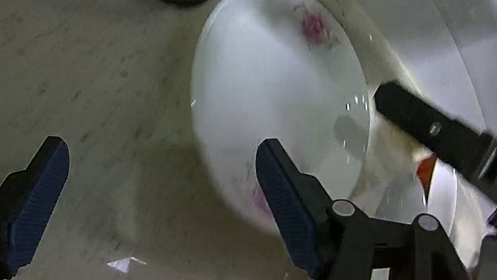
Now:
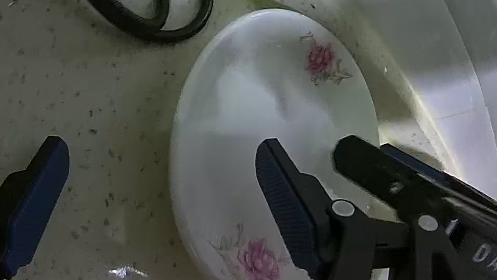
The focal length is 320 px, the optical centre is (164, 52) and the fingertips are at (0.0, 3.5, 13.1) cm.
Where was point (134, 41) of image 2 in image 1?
[157, 3]
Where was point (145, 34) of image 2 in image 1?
out of view
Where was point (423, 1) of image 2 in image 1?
out of view
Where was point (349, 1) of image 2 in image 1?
out of view
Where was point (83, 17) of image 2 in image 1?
out of view
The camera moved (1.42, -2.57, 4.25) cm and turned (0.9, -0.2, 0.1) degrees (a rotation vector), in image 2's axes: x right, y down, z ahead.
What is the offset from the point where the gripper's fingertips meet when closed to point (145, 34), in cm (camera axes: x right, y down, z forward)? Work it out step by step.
Same point in image 1: out of view, so can't triangulate
Depth ≈ 17.5 cm
Right of the camera = (x - centre x) × depth / focal length = (145 - 164) × 17.5 / 320 = -1.0 cm
Down from the camera = (y - centre y) × depth / focal length = (34 - 52) × 17.5 / 320 = -1.0 cm
From the fingertips = (right, down, depth) - fingertips = (-1.0, -1.0, 17.5) - (0.0, 3.5, 13.1) = (-1.0, -4.5, 4.4) cm
If I closed now, would that point be between the fingertips? no
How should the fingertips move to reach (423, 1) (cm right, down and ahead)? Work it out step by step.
Same point in image 1: out of view, so can't triangulate
Depth ≈ 19.9 cm
Right of the camera ≈ 21.7 cm
Down from the camera ≈ -4.3 cm
From the fingertips = (right, down, depth) - fingertips = (21.7, -4.3, 19.9) - (0.0, 3.5, 13.1) = (21.7, -7.8, 6.8) cm
If I closed now, would that point be between the fingertips? no
